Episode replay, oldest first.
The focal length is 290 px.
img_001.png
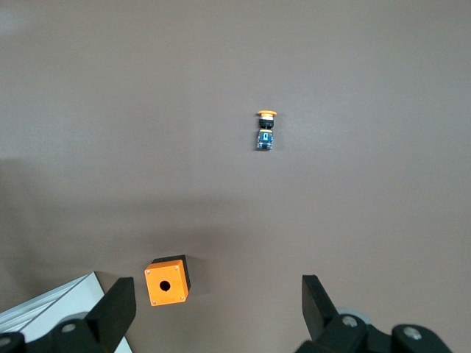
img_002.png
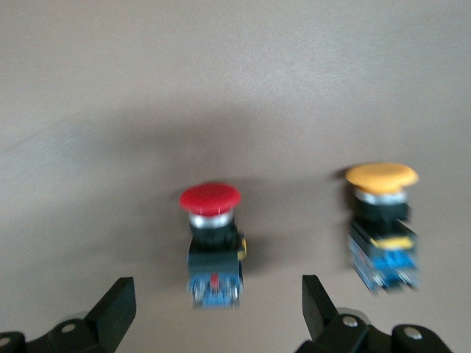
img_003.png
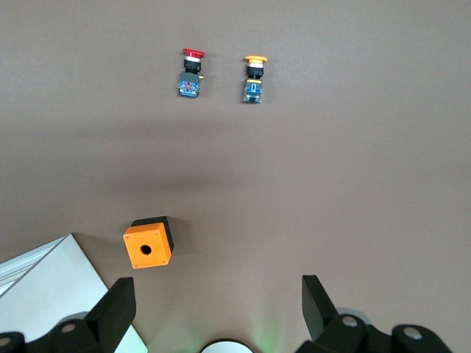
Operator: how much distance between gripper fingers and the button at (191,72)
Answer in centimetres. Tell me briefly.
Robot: 41.4 cm in a straight line.
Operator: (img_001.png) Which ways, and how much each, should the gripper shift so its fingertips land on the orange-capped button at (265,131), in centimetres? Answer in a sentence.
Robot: The fingertips need to go 7.1 cm to the right, 10.3 cm up and 42.2 cm forward.
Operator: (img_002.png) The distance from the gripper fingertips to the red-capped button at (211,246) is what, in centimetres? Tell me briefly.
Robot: approx 2.7 cm
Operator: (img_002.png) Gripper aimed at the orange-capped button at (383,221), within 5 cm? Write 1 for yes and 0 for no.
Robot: 0
